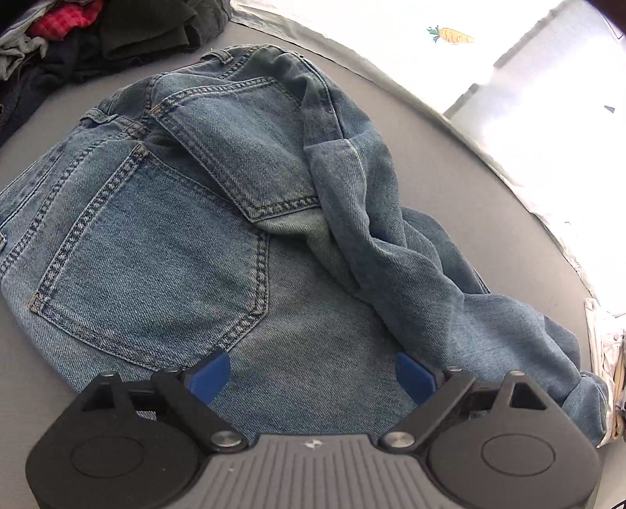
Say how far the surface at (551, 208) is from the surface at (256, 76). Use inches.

Approximately 22.3 inches.

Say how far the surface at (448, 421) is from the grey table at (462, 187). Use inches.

Approximately 14.3 inches.

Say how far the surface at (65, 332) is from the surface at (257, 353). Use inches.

Approximately 4.7 inches.

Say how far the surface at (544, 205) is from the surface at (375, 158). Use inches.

Approximately 18.6 inches.

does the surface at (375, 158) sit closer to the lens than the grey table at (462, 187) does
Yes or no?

Yes.

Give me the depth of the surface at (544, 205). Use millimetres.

Approximately 421 millimetres.

